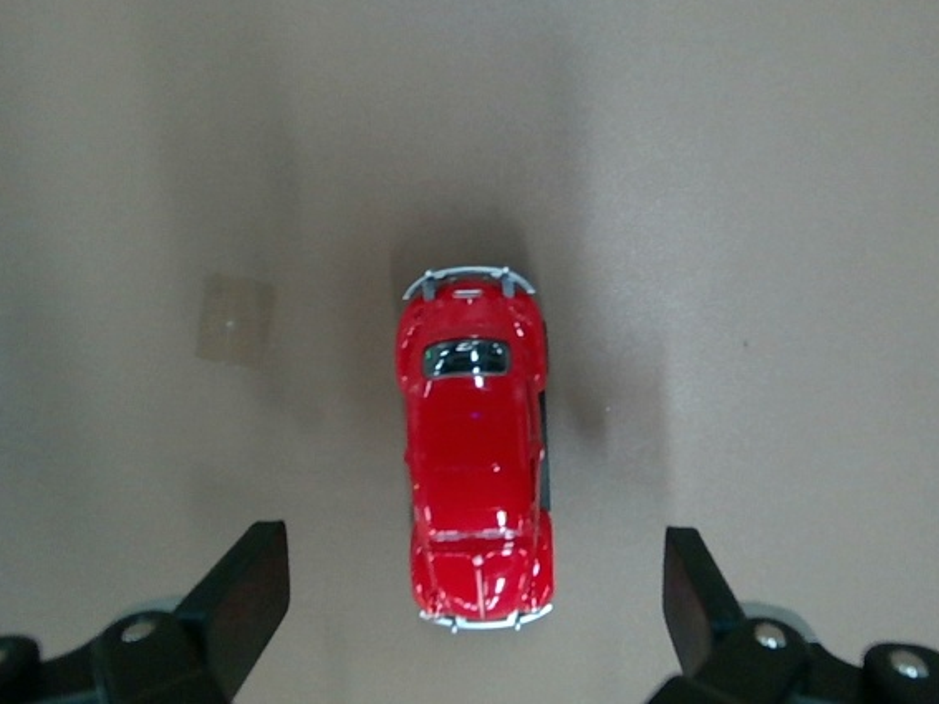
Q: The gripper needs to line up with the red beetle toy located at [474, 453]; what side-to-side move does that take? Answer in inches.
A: left by 0.1 inches
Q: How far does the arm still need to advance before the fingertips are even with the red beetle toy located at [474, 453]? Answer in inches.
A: approximately 0.6 inches
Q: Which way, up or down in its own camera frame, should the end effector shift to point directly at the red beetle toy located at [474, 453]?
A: up
